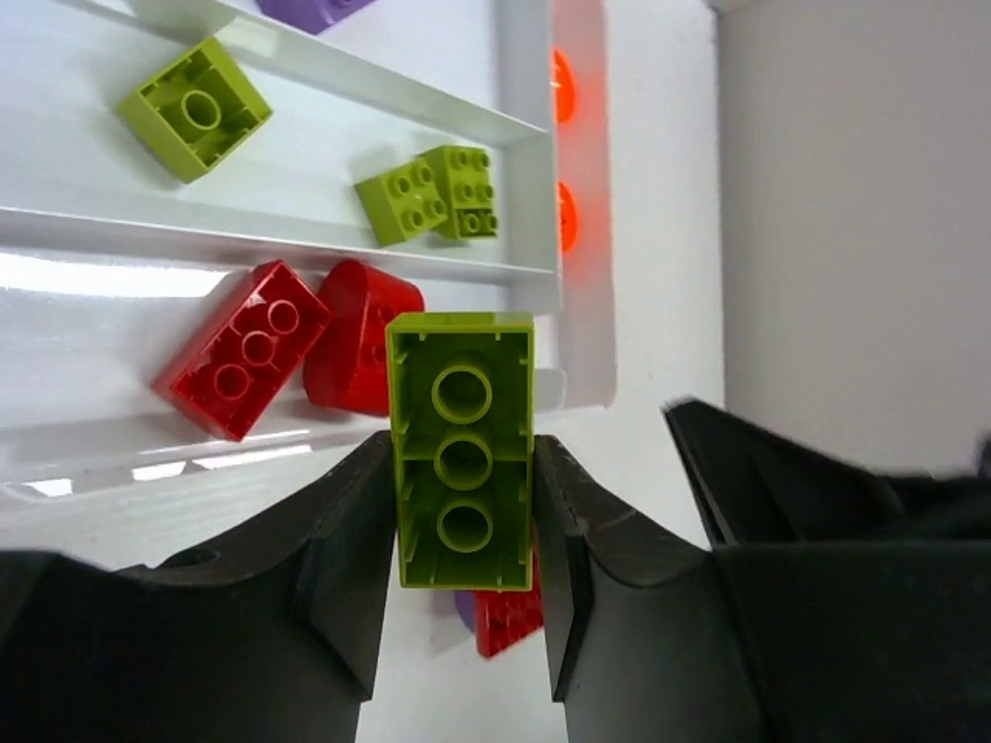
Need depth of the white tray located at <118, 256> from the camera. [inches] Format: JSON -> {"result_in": 8.1}
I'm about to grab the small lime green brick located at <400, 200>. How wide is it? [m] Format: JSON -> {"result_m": 0.035}
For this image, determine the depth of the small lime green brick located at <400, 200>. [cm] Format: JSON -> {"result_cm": 27.8}
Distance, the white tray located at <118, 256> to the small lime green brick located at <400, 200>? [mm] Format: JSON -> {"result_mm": 118}
